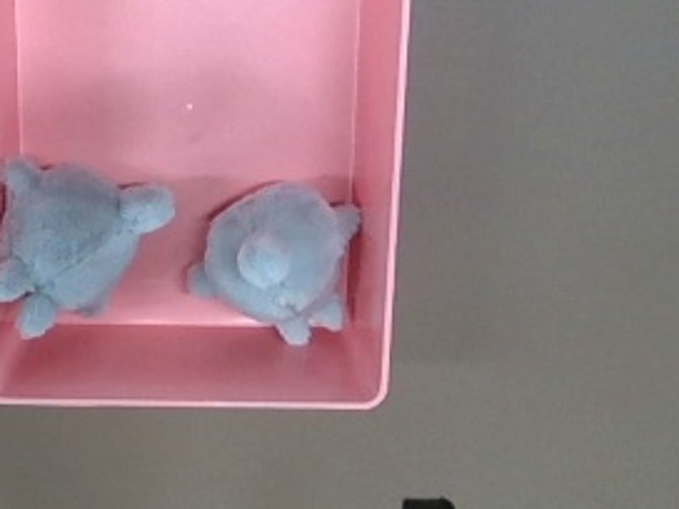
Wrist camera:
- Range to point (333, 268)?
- 60.8 cm
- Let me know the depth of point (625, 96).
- 65.2 cm
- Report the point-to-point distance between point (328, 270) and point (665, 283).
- 24.5 cm
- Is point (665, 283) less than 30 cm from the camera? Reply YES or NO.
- NO
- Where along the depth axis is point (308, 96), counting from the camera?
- 62.8 cm
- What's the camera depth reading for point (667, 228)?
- 68.6 cm
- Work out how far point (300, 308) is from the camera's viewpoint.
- 60.5 cm
